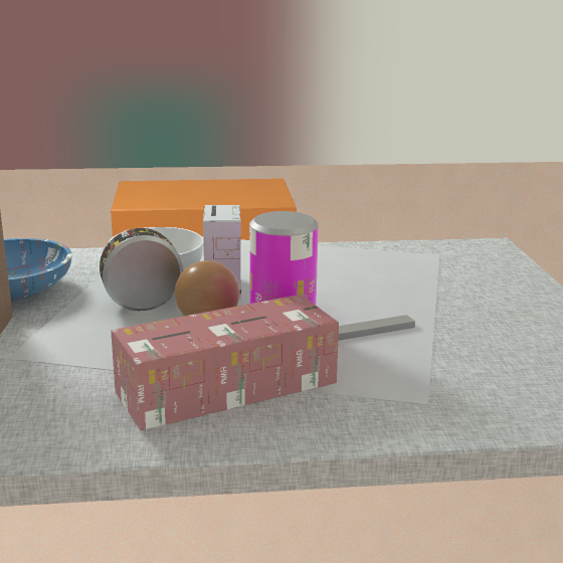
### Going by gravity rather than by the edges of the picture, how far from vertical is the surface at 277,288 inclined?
around 0°

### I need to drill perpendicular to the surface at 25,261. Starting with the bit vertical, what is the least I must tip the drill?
around 38°

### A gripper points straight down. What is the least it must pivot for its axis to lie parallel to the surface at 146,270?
around 0°

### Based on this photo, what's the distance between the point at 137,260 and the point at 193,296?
around 85 millimetres

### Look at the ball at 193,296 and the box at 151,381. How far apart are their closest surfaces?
around 69 millimetres

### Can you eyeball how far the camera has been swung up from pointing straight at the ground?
around 68°

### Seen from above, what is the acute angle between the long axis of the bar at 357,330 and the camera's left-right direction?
around 22°

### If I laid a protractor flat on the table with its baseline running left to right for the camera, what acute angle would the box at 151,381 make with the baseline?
around 27°

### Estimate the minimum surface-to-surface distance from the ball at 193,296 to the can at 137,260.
around 17 millimetres

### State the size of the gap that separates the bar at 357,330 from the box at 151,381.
around 42 millimetres

